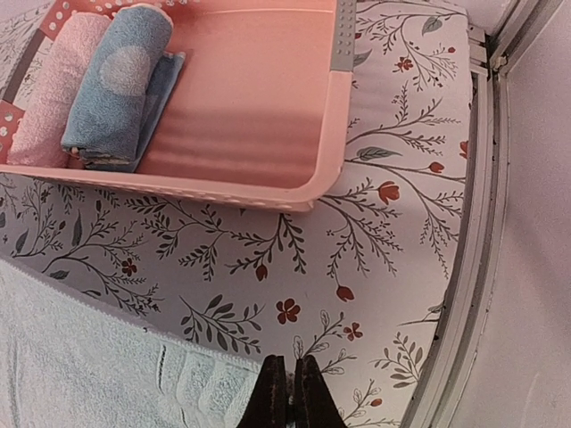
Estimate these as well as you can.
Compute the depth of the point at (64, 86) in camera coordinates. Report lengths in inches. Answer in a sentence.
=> In camera coordinates, the point at (64, 86) has a depth of 7.8 inches.
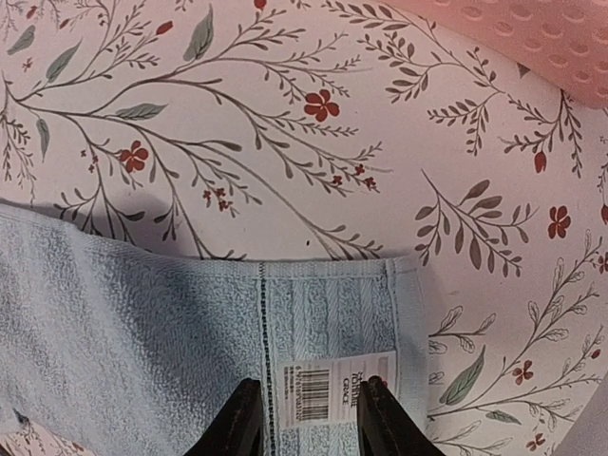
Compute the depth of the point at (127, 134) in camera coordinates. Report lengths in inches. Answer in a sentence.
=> In camera coordinates, the point at (127, 134) has a depth of 5.4 inches.
